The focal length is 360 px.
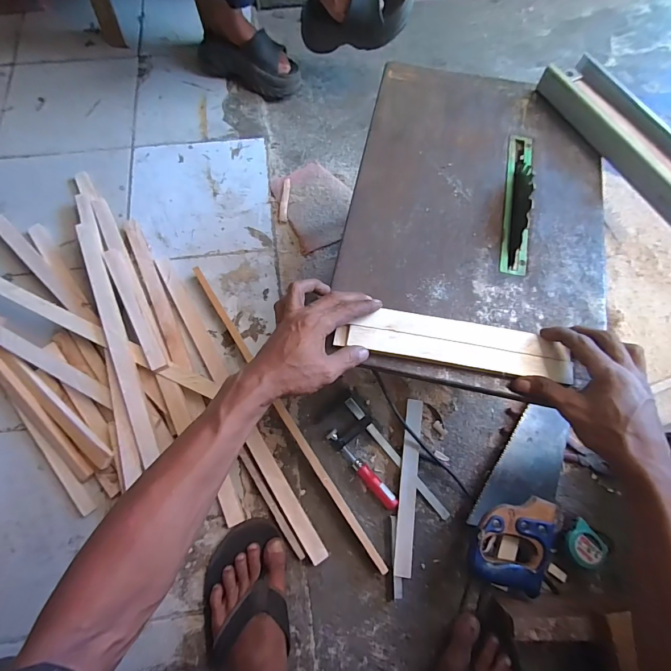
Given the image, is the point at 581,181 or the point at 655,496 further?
the point at 581,181

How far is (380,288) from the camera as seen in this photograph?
17.37 inches

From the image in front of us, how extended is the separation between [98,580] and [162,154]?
0.81 metres

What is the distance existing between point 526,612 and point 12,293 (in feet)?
3.06

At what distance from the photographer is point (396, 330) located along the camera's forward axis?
412 mm

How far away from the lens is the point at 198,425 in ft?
1.11

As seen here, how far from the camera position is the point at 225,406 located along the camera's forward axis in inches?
13.39

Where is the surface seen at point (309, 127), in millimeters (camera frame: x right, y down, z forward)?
(-62, -488, 852)

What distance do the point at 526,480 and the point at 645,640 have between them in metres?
0.28

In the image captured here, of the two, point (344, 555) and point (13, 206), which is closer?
point (344, 555)

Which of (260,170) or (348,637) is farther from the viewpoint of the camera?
(260,170)

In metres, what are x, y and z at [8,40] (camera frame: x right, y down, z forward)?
(-0.834, -0.752, 0.926)

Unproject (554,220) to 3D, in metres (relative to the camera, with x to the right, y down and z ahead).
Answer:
(0.286, -0.150, 0.474)

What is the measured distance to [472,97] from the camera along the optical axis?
1.776 feet

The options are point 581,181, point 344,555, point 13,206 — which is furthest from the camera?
point 13,206

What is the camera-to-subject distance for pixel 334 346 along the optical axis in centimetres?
41.3

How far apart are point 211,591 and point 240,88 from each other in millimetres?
1019

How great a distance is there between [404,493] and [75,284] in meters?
0.69

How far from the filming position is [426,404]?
0.63 meters

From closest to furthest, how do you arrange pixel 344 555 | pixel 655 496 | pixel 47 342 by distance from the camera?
pixel 655 496 → pixel 344 555 → pixel 47 342

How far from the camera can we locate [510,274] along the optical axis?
0.45 m

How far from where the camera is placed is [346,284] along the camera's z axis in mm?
442

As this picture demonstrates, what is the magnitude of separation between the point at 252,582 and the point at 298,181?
2.414 ft
